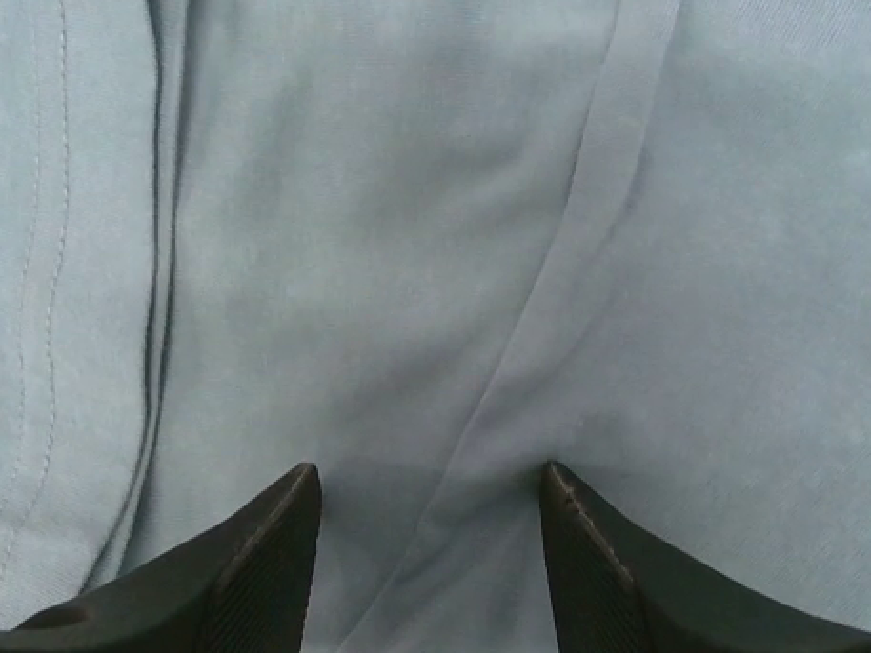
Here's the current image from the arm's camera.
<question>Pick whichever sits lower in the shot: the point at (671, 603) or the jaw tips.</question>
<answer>The point at (671, 603) is lower in the shot.</answer>
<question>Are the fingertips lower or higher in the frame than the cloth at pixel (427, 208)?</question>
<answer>The fingertips are lower in the frame.</answer>
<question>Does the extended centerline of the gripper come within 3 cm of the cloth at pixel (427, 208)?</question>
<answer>No.</answer>
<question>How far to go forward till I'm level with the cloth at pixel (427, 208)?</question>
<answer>That'd be 32 mm.</answer>
